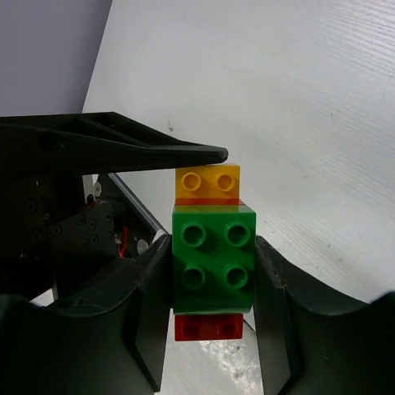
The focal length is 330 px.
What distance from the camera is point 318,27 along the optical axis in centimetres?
33.0

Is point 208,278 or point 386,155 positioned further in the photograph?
point 386,155

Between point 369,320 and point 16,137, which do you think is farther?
point 16,137

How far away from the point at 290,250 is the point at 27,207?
0.281 m

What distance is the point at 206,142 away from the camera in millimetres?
446

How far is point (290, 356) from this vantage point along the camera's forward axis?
0.064 metres

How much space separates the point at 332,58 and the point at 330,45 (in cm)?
1.4

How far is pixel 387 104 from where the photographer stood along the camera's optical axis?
28.6 cm

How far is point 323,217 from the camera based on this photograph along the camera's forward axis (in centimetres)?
33.1

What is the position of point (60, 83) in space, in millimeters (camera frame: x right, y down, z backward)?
(-284, -237, -681)

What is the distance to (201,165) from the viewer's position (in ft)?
0.508

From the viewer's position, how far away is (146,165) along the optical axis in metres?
0.147

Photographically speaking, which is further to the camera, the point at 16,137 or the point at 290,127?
the point at 290,127

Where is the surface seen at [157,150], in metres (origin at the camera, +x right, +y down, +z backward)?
(-0.018, -0.021, -0.148)

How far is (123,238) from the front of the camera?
0.570 m

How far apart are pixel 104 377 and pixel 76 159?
9.6cm
